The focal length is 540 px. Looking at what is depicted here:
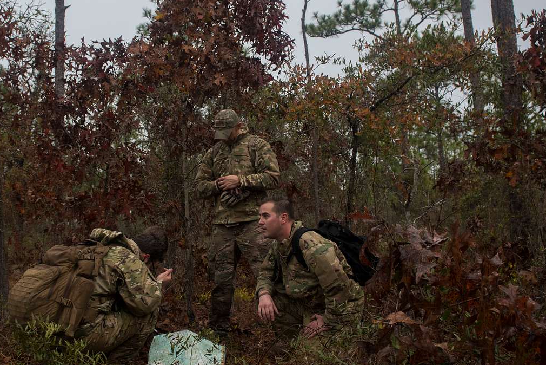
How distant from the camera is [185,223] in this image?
5.42 m

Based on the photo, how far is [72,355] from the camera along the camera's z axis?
10.7 ft

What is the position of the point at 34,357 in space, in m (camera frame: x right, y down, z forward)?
(-1.45, 1.07, 3.18)

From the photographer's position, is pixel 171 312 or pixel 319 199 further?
pixel 319 199

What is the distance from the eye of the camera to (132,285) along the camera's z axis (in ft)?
12.1

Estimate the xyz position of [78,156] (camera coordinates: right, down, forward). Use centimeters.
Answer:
(-197, -26, 527)

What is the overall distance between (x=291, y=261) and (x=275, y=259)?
0.19 m

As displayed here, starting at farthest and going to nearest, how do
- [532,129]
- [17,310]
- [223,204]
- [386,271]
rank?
[532,129] → [223,204] → [17,310] → [386,271]

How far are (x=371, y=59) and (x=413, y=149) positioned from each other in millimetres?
4447

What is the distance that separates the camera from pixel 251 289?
673cm

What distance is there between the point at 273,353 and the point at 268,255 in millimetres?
813

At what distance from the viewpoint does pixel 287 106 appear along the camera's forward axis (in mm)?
6717

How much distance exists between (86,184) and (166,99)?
7.15ft

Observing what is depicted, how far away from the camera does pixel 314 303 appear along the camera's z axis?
13.6 ft

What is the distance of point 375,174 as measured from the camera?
272 inches

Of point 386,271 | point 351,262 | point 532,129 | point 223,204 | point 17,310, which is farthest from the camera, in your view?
point 532,129

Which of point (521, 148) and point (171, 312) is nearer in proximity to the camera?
point (521, 148)

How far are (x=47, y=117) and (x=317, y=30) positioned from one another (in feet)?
46.6

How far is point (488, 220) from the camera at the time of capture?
7.70 meters

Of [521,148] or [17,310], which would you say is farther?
[521,148]

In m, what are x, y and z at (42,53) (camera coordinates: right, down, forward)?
(-2.37, -1.33, 5.31)

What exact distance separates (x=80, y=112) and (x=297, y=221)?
2.53m

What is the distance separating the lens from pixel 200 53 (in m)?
5.16
